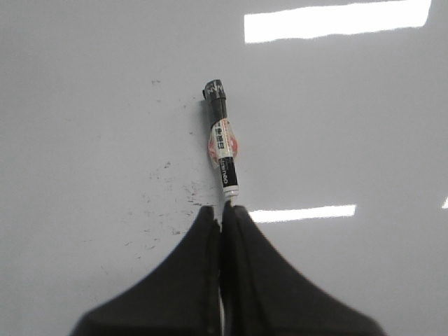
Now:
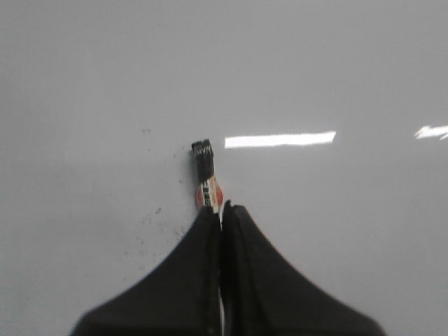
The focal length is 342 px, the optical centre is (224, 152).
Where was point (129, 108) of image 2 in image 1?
[138, 62]
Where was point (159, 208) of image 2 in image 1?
[168, 163]
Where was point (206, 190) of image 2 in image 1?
[219, 132]
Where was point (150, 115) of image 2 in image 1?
[159, 67]
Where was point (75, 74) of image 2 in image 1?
[86, 32]
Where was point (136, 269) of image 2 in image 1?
[140, 232]
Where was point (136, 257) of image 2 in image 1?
[142, 218]
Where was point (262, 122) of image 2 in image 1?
[276, 70]
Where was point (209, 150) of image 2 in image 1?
[221, 92]
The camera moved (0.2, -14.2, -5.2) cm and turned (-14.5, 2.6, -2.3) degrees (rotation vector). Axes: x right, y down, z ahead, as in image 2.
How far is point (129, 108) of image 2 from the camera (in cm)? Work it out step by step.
In image 1: (138, 62)
Lens distortion: small
With the camera's turn undone = (138, 62) rotated by (14.5, -2.6, 2.3) degrees = (117, -46)
Parallax in y = -46 − 108 = -154 px
Pixels from centre = -46 − 152 = -198 px
Depth = (focal length × move down − pixels from centre × move ahead) ÷ parallax = (342 × (-14.2) − (-198) × (-5.2)) ÷ (-154) = (-4856.4 − 1029.6) ÷ (-154) = -5886 ÷ (-154) = 38.2 cm
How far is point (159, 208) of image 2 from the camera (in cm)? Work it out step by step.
In image 1: (168, 163)
Lens distortion: small
With the camera's turn undone = (168, 163) rotated by (14.5, -2.6, 2.3) degrees = (152, 72)
Parallax in y = 72 − 208 = -136 px
Pixels from centre = 72 − 152 = -80 px
Depth = (focal length × move down − pixels from centre × move ahead) ÷ parallax = (342 × (-14.2) − (-80) × (-5.2)) ÷ (-136) = (-4856.4 − 416) ÷ (-136) = -5272.4 ÷ (-136) = 38.8 cm
